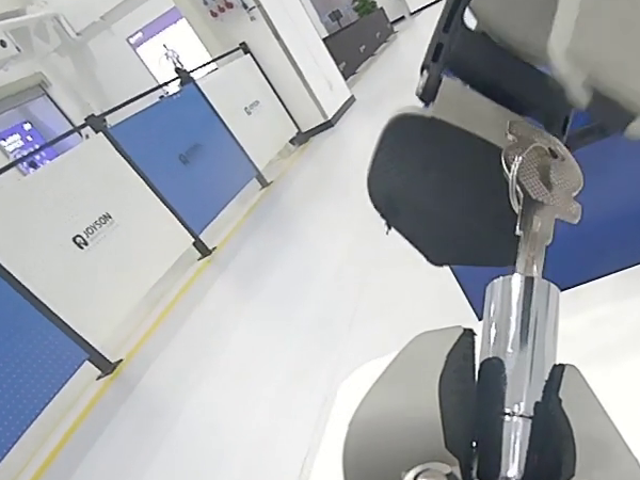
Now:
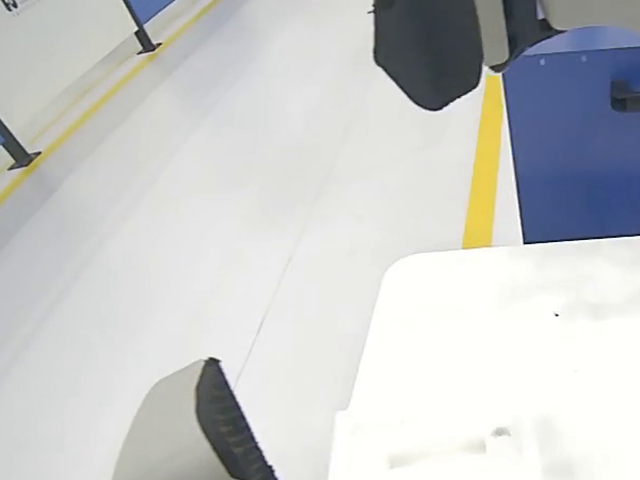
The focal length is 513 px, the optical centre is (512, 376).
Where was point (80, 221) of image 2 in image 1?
[153, 410]
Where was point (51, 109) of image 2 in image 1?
[129, 321]
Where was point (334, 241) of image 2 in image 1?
[362, 375]
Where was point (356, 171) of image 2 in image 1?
[377, 308]
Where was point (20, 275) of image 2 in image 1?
[104, 469]
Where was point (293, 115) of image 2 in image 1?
[322, 276]
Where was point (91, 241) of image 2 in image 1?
[161, 426]
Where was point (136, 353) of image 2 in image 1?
out of view
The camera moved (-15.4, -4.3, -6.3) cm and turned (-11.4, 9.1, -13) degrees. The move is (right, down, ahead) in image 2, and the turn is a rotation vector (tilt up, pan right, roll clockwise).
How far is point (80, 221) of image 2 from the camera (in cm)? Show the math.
Match in image 1: (153, 410)
Lens distortion: too large to triangulate
Estimated depth ≈ 210.5 cm
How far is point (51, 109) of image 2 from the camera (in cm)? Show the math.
Match in image 1: (129, 321)
Lens distortion: too large to triangulate
Estimated depth ≈ 284.0 cm
